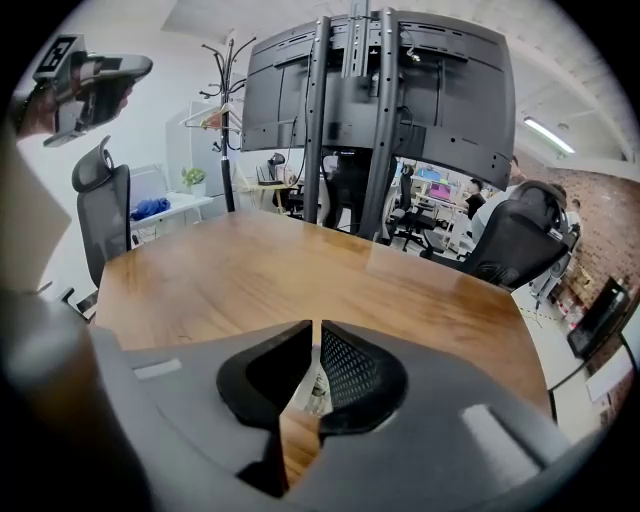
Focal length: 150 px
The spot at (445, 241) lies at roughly 93.5 inches from the camera.
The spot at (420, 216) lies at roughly 76.2 inches from the camera.
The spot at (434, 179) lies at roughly 85.0 inches from the camera.
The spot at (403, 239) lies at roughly 90.1 inches from the camera.
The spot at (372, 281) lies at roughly 10.6 inches from the camera.
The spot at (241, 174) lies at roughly 28.4 inches from the camera.
